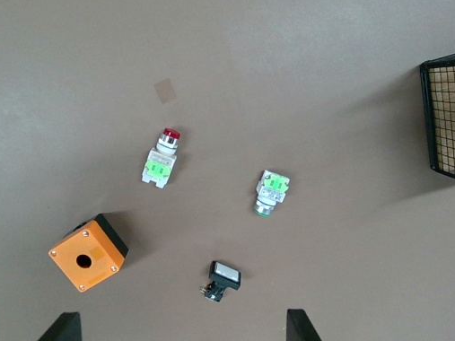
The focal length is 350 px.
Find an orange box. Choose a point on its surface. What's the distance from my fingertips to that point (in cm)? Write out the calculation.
Where the fingertips would meet: at (186, 318), depth ≈ 16.4 cm
Orange box: at (91, 254), depth ≈ 48.4 cm
Ahead = object depth - fingertip depth = 48.4 - 16.4 = 32.0 cm
Right of the fingertips ≈ -15.3 cm
Down from the fingertips ≈ 3.2 cm
Distance = √(ahead² + right² + down²) = √(32.0² + (-15.3)² + 3.2²) = 35.6 cm
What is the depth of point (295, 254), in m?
0.553
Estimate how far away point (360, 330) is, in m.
0.593
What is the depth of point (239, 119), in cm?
49.4
